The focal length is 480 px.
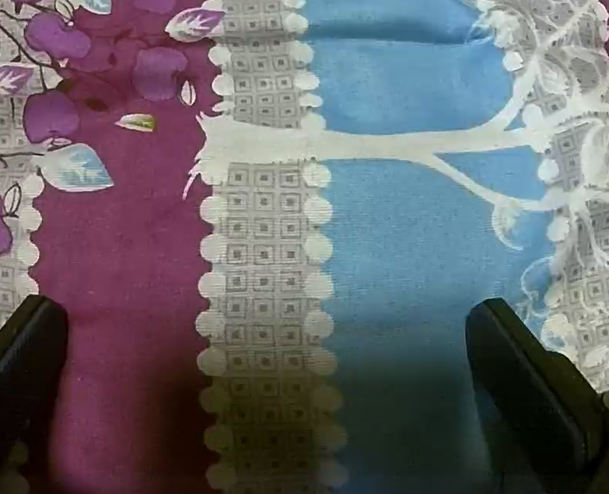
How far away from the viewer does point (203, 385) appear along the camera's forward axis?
101 mm

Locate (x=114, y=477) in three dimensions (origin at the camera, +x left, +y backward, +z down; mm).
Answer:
(41, -93, 54)

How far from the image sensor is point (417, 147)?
4.77 inches

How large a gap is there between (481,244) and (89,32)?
12.6 centimetres

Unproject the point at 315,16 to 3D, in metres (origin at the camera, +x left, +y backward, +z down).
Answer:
(-0.004, -0.130, -0.068)

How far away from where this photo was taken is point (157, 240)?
109 millimetres

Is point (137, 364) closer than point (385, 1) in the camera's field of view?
Yes

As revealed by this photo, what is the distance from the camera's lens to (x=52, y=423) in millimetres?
94

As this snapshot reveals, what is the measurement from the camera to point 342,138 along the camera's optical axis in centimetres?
12.0

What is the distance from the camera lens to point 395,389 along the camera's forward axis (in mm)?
104

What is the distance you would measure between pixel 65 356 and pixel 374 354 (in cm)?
7.0

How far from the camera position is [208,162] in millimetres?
116

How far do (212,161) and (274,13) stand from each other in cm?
5.2

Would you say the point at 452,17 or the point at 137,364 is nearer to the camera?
the point at 137,364

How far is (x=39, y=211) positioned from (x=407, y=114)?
100mm

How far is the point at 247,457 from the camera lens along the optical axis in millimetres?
97

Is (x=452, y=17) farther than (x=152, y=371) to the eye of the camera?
Yes

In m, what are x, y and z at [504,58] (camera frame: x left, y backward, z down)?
(-0.063, -0.131, -0.056)

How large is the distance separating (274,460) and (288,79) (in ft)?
0.318

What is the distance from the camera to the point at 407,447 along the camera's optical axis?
0.329ft

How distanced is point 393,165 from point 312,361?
5.2cm
